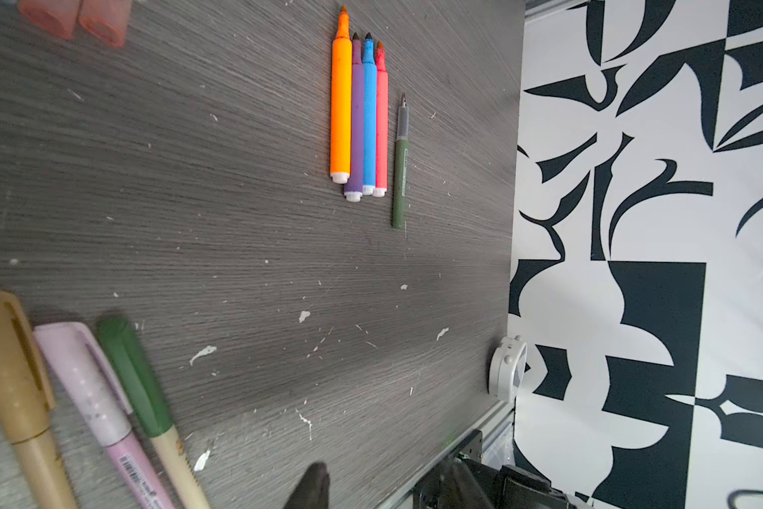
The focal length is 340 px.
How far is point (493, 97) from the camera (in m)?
0.544
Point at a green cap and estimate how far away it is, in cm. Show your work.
Location: (120, 344)
Opposite edges: (107, 318), (164, 432)
Apparent size = √((164 − 107)² + (432 − 318)²) = 127 px
True size ≈ 5.9 cm
Depth = focal length × true size ÷ apparent size = 340 × 5.9 ÷ 127 = 15.8 cm
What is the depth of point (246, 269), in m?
0.219
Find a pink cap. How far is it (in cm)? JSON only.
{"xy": [106, 22], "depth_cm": 14.6}
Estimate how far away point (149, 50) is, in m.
0.169
